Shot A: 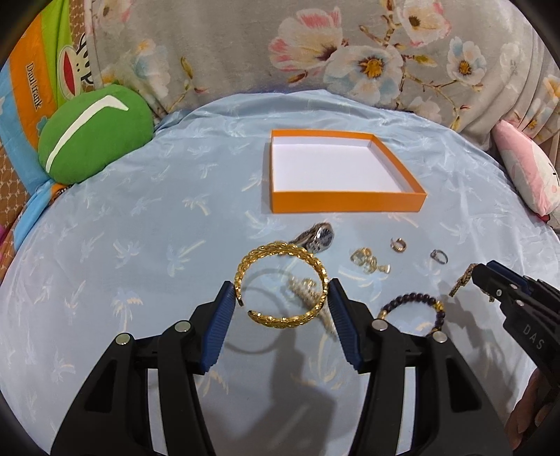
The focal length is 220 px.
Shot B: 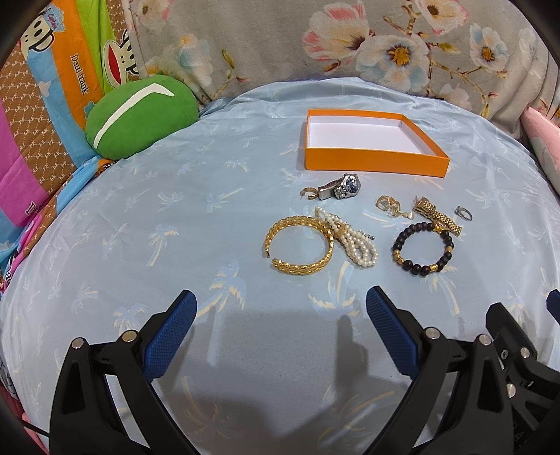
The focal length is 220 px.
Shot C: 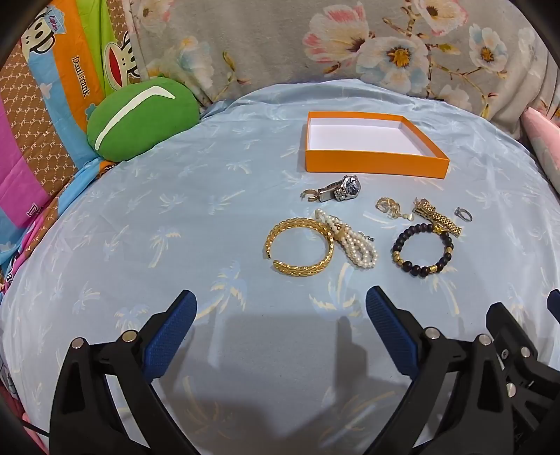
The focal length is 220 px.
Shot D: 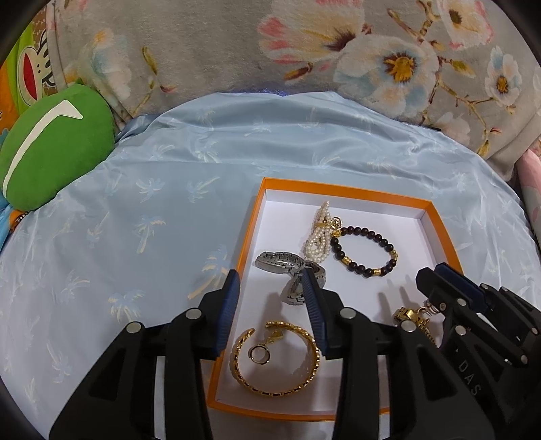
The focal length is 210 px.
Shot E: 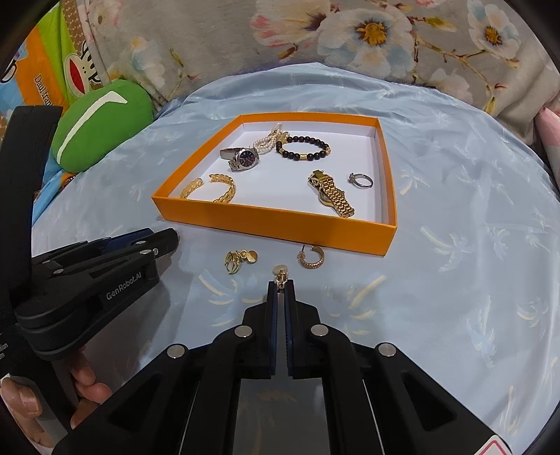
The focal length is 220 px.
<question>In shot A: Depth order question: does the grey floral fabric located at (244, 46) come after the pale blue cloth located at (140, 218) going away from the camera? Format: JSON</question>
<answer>{"answer": true}</answer>
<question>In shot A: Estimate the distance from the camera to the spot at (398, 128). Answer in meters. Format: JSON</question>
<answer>{"answer_m": 0.424}</answer>
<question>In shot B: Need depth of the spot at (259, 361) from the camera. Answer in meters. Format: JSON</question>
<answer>{"answer_m": 0.115}</answer>
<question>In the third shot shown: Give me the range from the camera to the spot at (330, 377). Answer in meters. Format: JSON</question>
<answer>{"answer_m": 0.103}</answer>
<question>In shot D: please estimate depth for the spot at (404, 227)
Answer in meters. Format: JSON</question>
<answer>{"answer_m": 0.208}</answer>
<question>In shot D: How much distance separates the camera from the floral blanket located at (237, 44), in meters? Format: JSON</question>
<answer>{"answer_m": 0.262}</answer>
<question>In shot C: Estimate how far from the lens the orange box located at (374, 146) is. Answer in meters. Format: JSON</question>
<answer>{"answer_m": 0.320}</answer>
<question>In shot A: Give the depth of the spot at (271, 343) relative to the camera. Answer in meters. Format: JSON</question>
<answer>{"answer_m": 0.146}</answer>
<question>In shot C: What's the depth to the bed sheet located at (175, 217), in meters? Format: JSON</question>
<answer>{"answer_m": 0.234}</answer>
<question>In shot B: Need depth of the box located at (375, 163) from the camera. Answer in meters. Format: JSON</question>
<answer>{"answer_m": 0.247}</answer>
